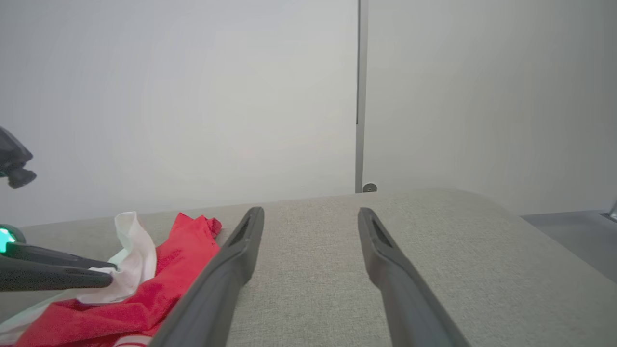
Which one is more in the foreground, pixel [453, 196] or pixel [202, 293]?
Pixel [202, 293].
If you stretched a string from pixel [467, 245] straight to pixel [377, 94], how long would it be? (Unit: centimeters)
About 39.5 cm.
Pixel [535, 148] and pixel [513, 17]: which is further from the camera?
Pixel [535, 148].
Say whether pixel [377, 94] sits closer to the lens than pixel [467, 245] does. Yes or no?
No.
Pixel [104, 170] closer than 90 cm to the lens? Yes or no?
Yes.
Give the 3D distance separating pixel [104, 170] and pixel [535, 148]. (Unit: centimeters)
About 115.8 cm.
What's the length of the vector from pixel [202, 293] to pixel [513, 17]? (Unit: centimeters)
About 78.2 cm.
